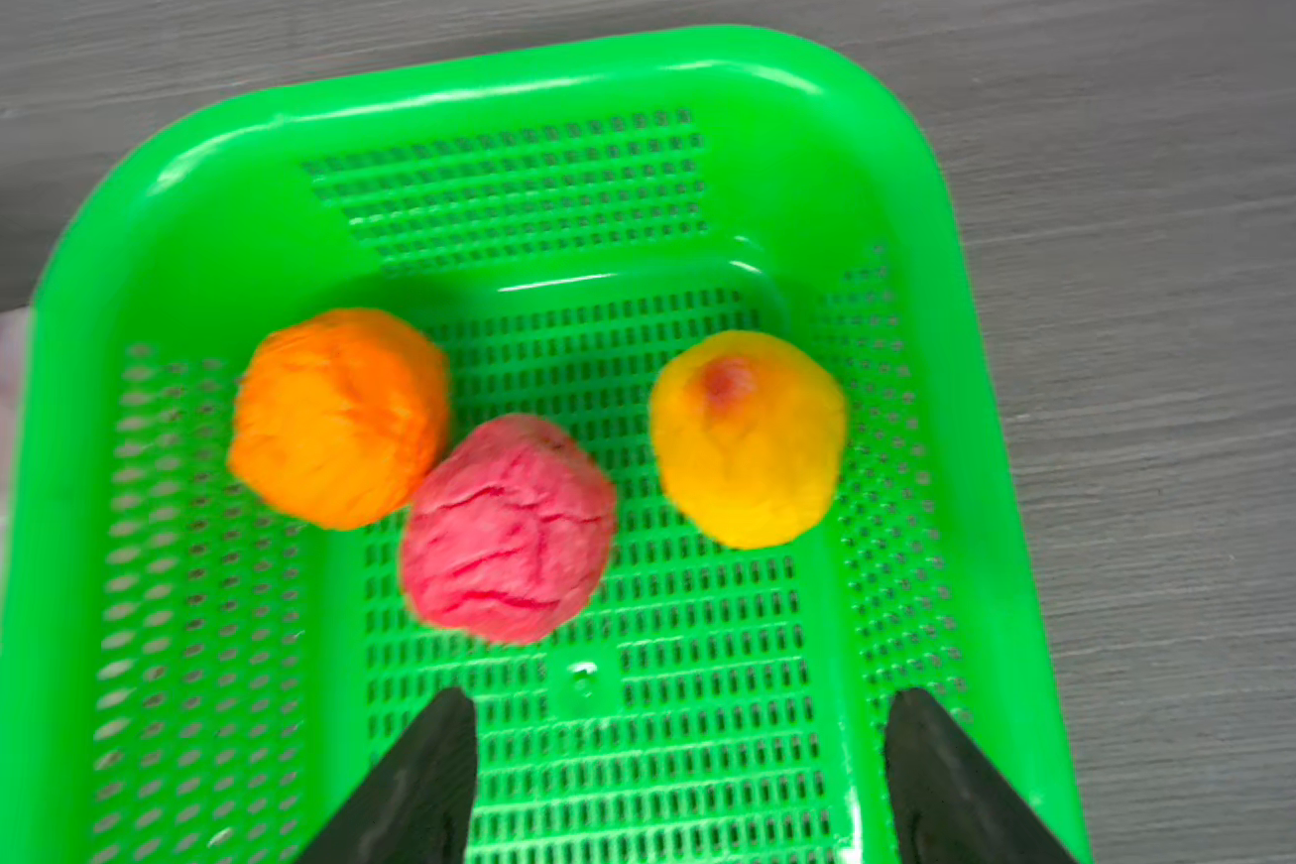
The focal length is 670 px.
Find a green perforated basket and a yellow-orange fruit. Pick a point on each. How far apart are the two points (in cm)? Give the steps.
Green perforated basket: at (579, 202), depth ≈ 24.9 cm
Yellow-orange fruit: at (341, 418), depth ≈ 21.6 cm
Gap in the image plane ≈ 10.1 cm
Depth gap = 24.9 - 21.6 = 3.3 cm
Distance = √(gap in the image plane² + depth gap²) = √(10.1² + 3.3²) = 10.6 cm
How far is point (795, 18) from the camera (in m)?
0.31
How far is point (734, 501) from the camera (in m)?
0.21
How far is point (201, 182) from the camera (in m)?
0.21
